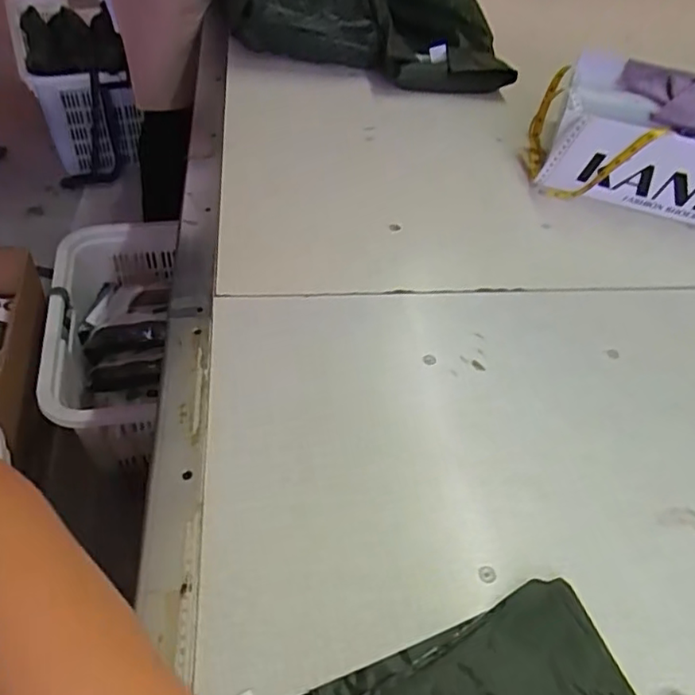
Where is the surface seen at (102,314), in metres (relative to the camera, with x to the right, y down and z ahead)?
(-0.540, -0.073, 1.350)

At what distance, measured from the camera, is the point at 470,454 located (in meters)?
0.61

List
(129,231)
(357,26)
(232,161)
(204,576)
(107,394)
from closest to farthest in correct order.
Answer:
(204,576)
(232,161)
(357,26)
(107,394)
(129,231)

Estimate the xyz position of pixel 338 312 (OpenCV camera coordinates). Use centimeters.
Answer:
(-1.1, -4.2, 72.6)

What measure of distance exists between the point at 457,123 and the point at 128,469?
964 millimetres

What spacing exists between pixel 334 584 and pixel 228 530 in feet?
0.34

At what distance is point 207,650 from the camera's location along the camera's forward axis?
0.45m

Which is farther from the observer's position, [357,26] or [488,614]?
[357,26]

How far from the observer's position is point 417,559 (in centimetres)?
52.5

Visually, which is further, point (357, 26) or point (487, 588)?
point (357, 26)

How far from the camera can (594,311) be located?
769 mm

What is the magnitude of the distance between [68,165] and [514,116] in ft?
5.33

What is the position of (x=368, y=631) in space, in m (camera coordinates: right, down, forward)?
(0.016, 0.221, 0.475)

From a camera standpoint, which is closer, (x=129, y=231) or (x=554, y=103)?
(x=554, y=103)

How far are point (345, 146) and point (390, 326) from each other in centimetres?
50.0

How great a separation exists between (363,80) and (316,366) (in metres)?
0.81

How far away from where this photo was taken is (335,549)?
1.713 ft

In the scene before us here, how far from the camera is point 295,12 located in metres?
1.17

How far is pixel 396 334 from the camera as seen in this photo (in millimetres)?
710

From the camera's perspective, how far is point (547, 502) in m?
0.57

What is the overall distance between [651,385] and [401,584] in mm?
397

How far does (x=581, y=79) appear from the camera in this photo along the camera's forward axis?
1.08 meters

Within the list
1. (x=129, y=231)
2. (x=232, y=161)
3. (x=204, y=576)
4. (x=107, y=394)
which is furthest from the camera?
(x=129, y=231)
